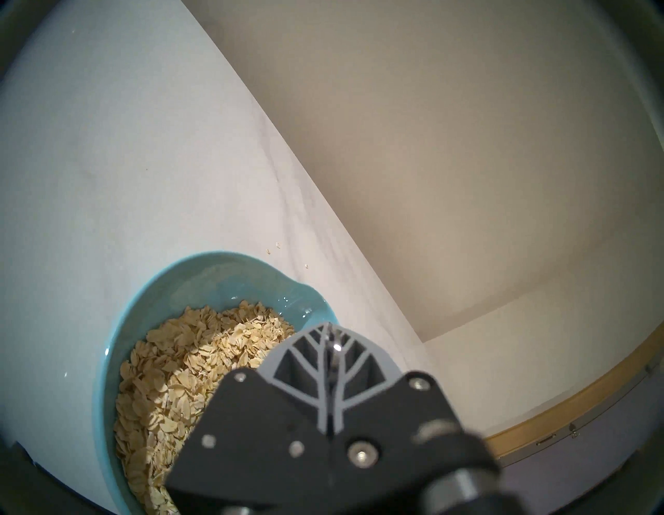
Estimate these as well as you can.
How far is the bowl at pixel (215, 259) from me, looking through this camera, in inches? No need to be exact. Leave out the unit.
6

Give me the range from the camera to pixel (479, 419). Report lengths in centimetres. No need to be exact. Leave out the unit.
99

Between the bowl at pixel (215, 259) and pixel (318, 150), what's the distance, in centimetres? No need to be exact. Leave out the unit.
84

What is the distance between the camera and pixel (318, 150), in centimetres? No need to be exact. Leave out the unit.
89

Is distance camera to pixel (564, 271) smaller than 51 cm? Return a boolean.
false

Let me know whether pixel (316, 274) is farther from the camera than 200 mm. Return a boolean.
true

